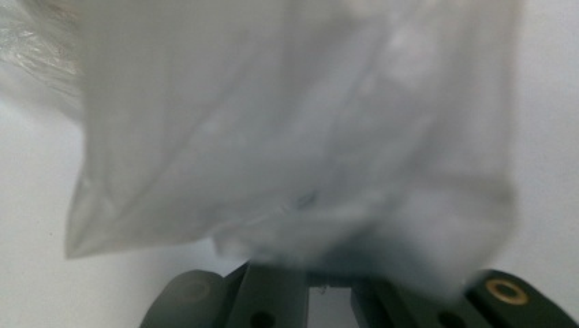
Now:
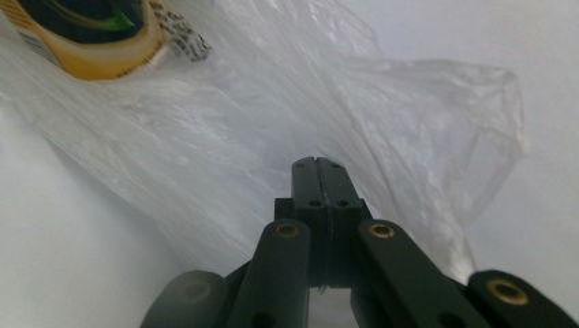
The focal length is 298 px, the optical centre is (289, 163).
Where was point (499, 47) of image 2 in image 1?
out of view
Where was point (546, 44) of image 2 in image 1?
out of view
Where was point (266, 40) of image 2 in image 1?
out of view
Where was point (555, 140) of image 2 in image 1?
out of view
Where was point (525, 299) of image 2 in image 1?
on the gripper
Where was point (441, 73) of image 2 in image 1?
out of view
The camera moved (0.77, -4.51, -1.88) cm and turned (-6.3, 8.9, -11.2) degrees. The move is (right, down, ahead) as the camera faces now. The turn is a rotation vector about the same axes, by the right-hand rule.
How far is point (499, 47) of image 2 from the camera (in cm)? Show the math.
Match in image 1: out of view, so can't triangulate
Depth by eye ≈ 19.4 cm
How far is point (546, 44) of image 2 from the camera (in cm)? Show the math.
Match in image 1: out of view, so can't triangulate
Depth by eye ≈ 19.7 cm
